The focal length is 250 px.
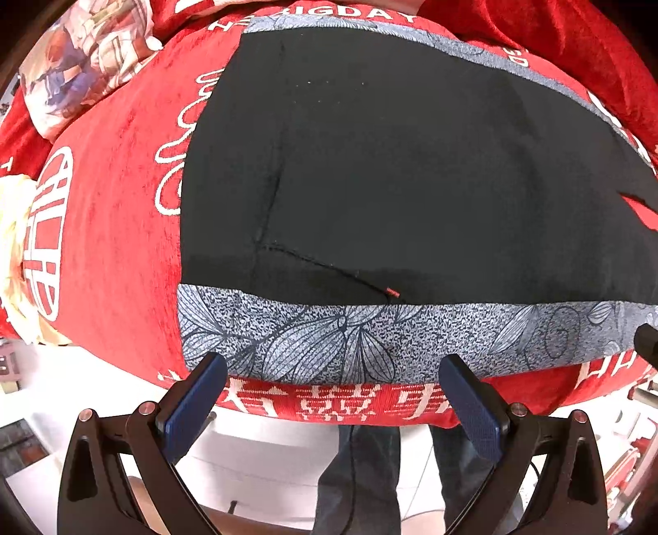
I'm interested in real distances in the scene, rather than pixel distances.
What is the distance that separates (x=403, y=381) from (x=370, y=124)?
15.7 cm

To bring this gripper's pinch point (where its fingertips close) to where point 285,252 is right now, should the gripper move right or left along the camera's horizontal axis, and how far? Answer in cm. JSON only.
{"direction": "left", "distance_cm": 2.4}

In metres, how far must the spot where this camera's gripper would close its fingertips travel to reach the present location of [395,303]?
0.04

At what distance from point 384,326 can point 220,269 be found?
9.3cm

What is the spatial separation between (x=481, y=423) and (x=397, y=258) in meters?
0.09

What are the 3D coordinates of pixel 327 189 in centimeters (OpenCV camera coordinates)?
(-0.3, -4.8, 13.0)

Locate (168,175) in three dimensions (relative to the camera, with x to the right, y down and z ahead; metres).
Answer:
(-0.116, -0.074, 0.143)

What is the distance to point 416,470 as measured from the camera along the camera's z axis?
25.52 inches

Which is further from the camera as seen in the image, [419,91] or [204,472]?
[204,472]

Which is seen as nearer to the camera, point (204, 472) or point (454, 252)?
point (454, 252)

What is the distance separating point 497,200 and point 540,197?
4.7 centimetres

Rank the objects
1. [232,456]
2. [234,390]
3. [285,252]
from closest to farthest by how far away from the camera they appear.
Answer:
1. [285,252]
2. [234,390]
3. [232,456]

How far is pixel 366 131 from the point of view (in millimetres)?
133

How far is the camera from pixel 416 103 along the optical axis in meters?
0.14

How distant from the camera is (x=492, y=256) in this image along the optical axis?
0.430 ft

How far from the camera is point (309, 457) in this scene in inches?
24.56

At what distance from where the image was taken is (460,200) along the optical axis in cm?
13.1

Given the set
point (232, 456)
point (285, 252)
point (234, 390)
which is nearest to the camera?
point (285, 252)

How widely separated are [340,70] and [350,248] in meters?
0.14

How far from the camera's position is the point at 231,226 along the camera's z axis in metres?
0.13

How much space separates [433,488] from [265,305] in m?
1.00

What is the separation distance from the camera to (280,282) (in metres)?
0.13

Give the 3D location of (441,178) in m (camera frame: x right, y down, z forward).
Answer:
(0.064, -0.060, 0.132)

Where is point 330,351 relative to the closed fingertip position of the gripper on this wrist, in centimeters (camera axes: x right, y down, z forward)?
(-0.1, 0.3, 0.1)

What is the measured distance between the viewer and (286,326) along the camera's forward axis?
0.13 metres

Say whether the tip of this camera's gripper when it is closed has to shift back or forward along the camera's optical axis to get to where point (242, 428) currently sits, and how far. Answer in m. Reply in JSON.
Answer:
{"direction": "forward", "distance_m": 0.509}
